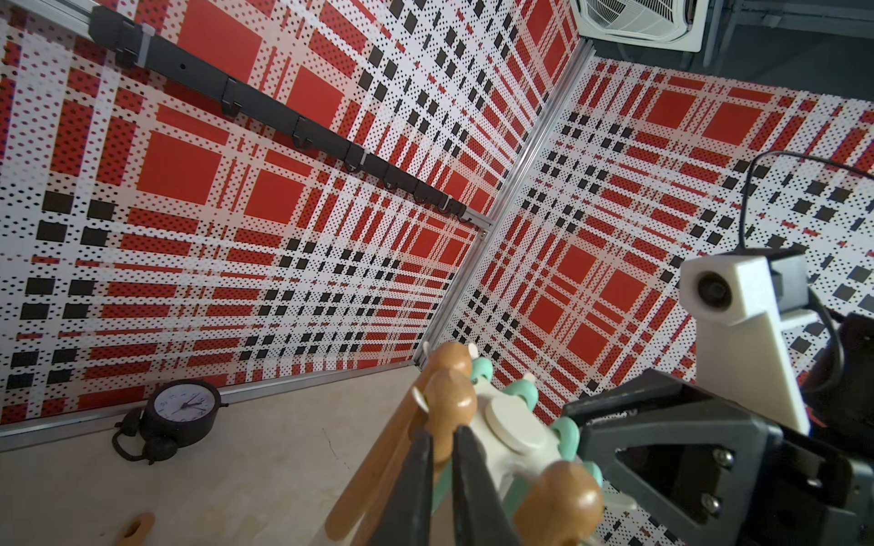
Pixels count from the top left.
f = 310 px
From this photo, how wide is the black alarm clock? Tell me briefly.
The span of the black alarm clock from edge to edge is 8.1 centimeters.
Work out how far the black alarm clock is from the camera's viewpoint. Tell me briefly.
From the lens, the black alarm clock is about 43.1 centimeters away.
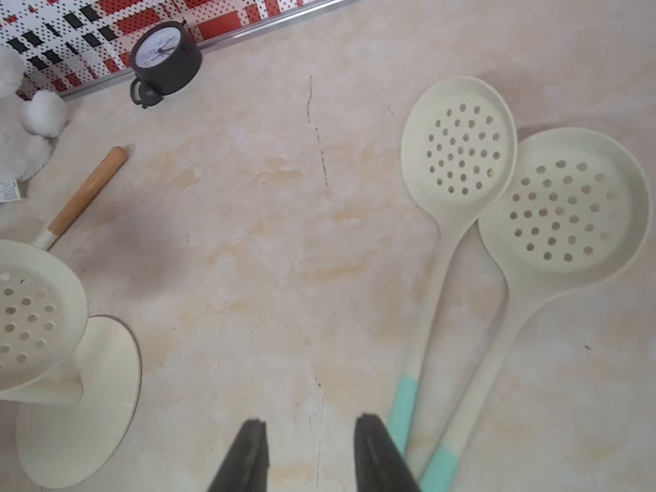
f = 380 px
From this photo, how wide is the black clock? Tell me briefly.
The span of the black clock from edge to edge is 8.7 centimeters.
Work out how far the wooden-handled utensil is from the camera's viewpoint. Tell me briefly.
From the lens, the wooden-handled utensil is about 47.8 centimeters away.
